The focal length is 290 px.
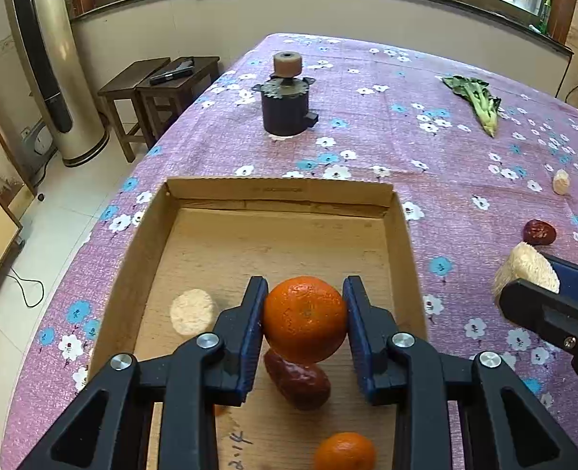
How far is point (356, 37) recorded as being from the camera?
40.60 inches

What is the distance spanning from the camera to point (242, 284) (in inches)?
8.74

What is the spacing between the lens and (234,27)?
1.101 m

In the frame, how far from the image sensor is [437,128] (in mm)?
349

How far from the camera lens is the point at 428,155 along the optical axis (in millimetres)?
312

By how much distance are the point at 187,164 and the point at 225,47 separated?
1.226 m

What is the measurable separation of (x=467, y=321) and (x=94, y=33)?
207.1 centimetres

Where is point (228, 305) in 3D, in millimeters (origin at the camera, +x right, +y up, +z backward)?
(-45, -53, -212)

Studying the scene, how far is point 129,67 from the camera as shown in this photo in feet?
4.068

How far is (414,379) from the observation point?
0.205ft

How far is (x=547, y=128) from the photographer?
0.375 meters

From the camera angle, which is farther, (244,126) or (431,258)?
(244,126)

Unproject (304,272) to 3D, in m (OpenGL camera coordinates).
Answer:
(0.012, -0.030, -0.228)

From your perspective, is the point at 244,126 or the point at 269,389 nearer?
the point at 269,389

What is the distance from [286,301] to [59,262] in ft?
4.879

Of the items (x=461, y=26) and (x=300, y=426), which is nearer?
(x=300, y=426)

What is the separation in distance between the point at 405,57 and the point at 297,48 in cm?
23.5

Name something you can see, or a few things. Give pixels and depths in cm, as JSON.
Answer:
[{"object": "open cardboard box", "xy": [278, 195], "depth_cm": 24.8}, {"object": "red date", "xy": [299, 381], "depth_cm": 15.4}, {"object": "leafy green vegetable", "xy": [477, 99], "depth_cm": 37.8}, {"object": "purple flowered cloth", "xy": [415, 135], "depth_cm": 33.7}]
